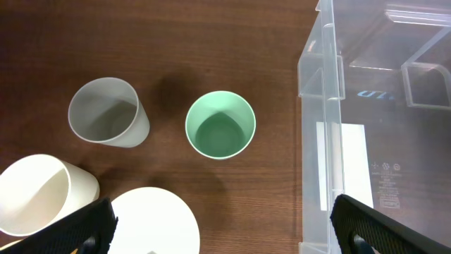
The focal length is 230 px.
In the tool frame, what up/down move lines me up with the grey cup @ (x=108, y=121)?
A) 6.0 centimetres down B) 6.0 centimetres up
A
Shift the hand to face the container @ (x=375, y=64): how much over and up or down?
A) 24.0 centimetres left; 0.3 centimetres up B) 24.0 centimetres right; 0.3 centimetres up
B
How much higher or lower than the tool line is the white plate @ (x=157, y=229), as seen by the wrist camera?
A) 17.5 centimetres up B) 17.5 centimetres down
B
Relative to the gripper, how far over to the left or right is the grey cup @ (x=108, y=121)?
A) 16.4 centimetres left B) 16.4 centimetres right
A
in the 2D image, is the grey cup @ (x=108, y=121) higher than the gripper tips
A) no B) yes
B
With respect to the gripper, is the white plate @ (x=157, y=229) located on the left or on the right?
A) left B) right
A
